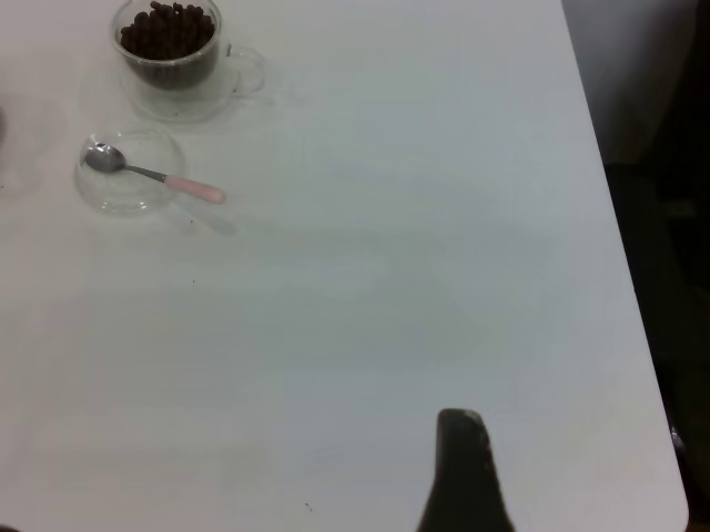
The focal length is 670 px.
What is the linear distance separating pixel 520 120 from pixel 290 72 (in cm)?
21.4

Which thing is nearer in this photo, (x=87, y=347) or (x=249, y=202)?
(x=87, y=347)

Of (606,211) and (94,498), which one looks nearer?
(94,498)

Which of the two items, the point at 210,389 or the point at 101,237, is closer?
the point at 210,389

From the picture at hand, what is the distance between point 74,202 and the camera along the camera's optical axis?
54.6 centimetres

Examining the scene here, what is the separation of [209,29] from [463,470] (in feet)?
1.723

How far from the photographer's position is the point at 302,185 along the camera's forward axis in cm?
56.3

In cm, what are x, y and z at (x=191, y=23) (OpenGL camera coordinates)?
(-12.9, 20.4, -55.7)

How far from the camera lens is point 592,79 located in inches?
36.34

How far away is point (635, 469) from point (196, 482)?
0.292m

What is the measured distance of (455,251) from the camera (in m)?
0.537

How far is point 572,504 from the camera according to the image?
0.446 meters

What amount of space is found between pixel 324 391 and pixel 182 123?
274 mm

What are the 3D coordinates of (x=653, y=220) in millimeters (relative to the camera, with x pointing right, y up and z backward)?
(378, 65, -845)

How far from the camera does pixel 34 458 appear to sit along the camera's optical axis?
44.9 centimetres

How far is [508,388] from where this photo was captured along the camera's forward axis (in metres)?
0.483

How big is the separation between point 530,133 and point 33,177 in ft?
1.385

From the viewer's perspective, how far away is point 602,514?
44.4 centimetres

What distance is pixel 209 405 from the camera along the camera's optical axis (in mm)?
470

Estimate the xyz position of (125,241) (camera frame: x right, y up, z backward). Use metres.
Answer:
(-0.175, 0.025, -0.531)

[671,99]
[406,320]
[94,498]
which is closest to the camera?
[94,498]

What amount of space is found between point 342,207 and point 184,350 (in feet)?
0.559

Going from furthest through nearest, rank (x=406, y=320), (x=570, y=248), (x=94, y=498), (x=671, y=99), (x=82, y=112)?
(x=671, y=99), (x=82, y=112), (x=570, y=248), (x=406, y=320), (x=94, y=498)
